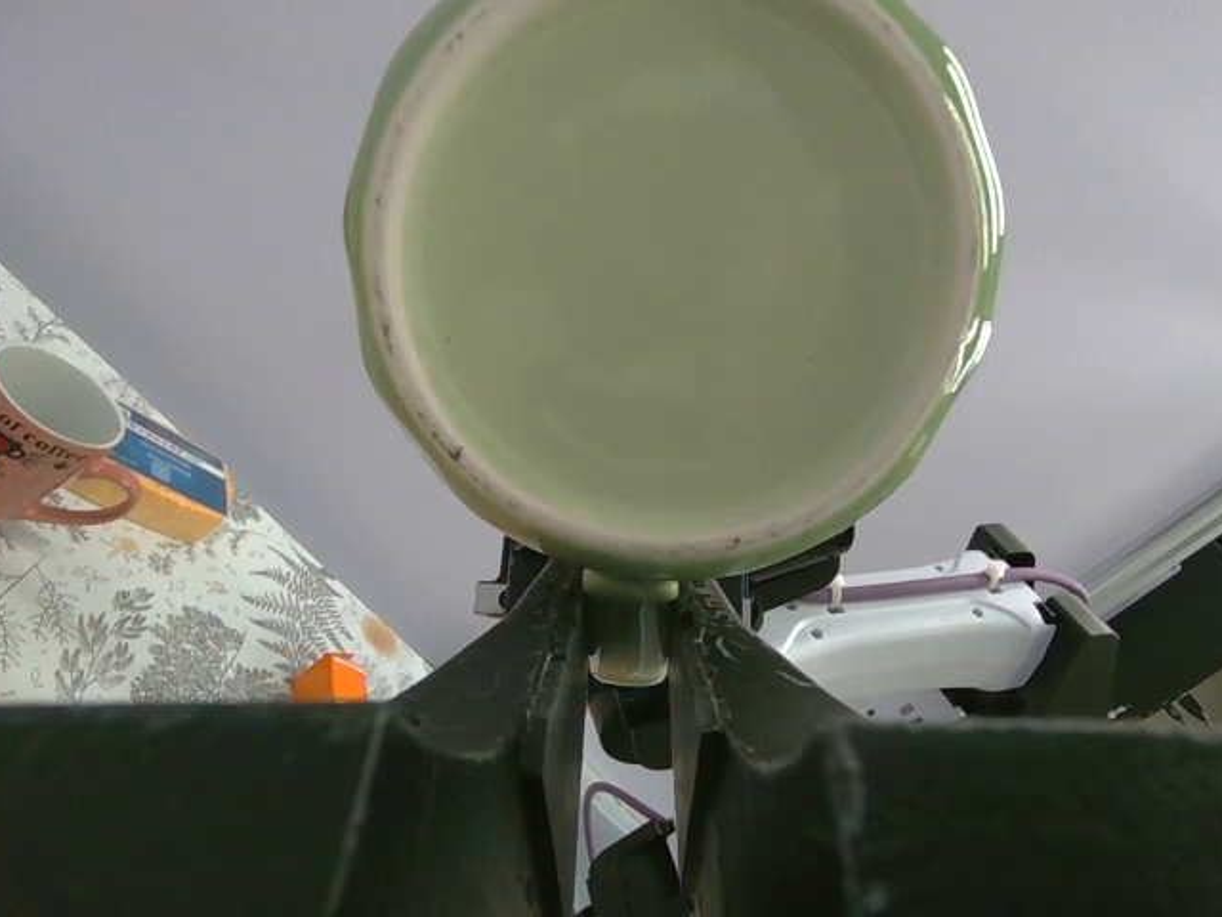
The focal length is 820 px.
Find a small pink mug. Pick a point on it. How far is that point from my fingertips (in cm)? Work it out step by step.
Where the fingertips would meet: pixel (625, 571), depth ≈ 14.9 cm
Small pink mug: pixel (23, 430), depth ≈ 38.7 cm
Ahead = object depth - fingertip depth = 38.7 - 14.9 = 23.8 cm
Right of the fingertips ≈ -29.1 cm
Down from the fingertips ≈ -3.6 cm
Total distance = √(ahead² + right² + down²) = √(23.8² + (-29.1)² + (-3.6)²) = 37.8 cm
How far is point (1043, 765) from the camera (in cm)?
3.3
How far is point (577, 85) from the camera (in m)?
0.107
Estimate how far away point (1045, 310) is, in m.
0.739
